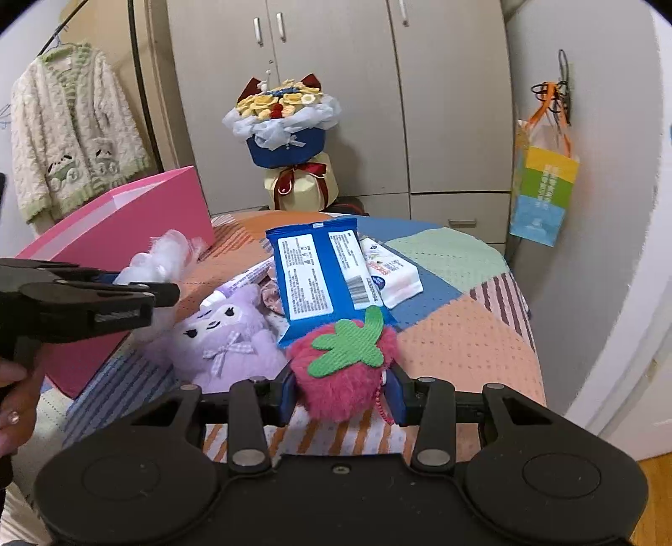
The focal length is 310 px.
Need depth of the spot at (x=319, y=330) from the camera. Answer in cm. Roughly is fine. Digits only.
14
Need depth of the spot at (x=542, y=138) from the camera. Answer in cm. Roughly is fine. Digits only.
45
Need depth of the spot at (x=98, y=257) from the camera. Answer in cm. Roughly is fine. Digits only.
22
Need depth of the spot at (x=241, y=356) from the camera. Answer in cm. Roughly is fine. Digits only.
18
Need depth of the spot at (x=144, y=287) from the camera. Answer in cm. Roughly is fine. Digits only.
17
